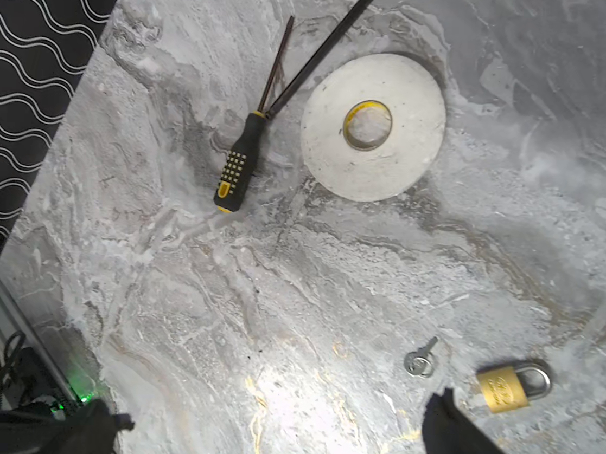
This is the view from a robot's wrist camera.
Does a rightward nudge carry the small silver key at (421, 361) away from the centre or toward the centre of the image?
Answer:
away from the centre
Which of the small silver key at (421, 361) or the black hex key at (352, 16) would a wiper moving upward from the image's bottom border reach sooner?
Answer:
the small silver key
